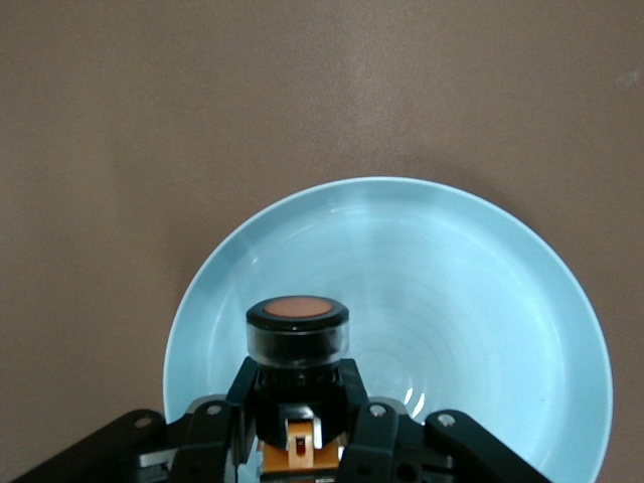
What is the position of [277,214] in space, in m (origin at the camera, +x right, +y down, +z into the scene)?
(-0.020, -0.013, 0.165)

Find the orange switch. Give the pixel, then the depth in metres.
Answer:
(298, 330), 0.122 metres

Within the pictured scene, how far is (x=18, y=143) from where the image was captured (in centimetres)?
18.4

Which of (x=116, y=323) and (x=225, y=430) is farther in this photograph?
(x=116, y=323)

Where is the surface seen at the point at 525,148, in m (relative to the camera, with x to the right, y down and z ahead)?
(0.088, -0.043, 0.170)

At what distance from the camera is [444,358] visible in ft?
0.574

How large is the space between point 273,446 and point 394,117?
13.9cm

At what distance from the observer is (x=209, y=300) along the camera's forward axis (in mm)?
173

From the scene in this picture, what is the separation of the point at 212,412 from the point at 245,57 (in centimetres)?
14.6

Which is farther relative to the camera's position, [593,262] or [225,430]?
[593,262]

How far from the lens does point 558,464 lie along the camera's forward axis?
0.167 m

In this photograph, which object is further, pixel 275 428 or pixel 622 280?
pixel 622 280

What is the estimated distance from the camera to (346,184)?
16.0cm

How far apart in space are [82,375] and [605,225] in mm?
255

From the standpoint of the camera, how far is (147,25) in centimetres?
17.6

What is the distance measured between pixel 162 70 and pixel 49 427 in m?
0.184

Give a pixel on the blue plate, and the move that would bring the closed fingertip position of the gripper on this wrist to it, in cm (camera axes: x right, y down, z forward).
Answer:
(483, 301), offset (8.0, -3.8, 0.7)

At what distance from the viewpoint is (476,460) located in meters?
0.094

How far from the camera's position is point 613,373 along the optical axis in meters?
0.175
